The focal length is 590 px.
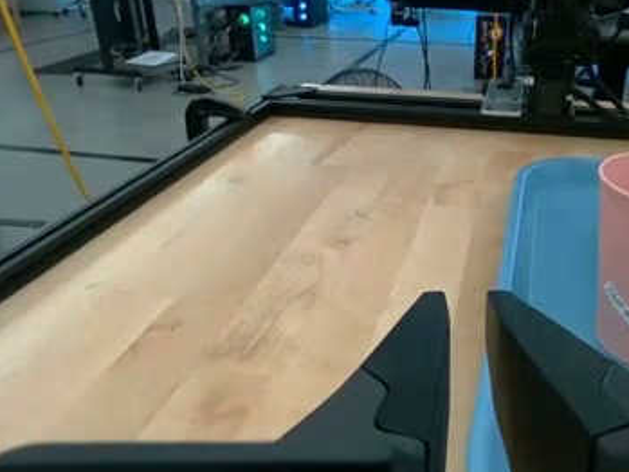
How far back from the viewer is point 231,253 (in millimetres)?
478

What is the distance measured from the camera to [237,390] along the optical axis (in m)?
0.342

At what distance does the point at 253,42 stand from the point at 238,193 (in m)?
3.974

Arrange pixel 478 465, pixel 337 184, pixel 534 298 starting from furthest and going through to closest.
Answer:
1. pixel 337 184
2. pixel 534 298
3. pixel 478 465

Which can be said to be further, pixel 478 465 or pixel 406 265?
pixel 406 265

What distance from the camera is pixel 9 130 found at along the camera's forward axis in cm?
348.5

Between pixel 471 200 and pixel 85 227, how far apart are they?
33.4cm

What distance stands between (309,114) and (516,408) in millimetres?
729

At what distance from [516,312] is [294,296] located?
0.332 meters

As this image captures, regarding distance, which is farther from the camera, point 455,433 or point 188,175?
point 188,175

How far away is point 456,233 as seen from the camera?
483 millimetres

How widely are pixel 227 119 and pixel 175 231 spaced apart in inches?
10.15

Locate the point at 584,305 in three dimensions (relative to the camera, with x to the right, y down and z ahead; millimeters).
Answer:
(183, 48, 375)

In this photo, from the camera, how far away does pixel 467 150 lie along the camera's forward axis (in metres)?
0.655

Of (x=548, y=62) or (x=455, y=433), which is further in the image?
(x=548, y=62)

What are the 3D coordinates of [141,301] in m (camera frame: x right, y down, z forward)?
(-0.117, 0.045, 0.427)

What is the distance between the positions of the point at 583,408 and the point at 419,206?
48.1 centimetres

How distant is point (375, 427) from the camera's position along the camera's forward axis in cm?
6.1

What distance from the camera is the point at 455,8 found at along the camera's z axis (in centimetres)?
104.9

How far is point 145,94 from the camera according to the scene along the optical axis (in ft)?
12.955

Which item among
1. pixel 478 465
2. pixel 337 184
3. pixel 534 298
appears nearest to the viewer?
pixel 478 465

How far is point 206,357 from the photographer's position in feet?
1.207

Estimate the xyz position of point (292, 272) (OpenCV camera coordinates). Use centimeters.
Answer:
(-1.4, 2.7, 44.7)
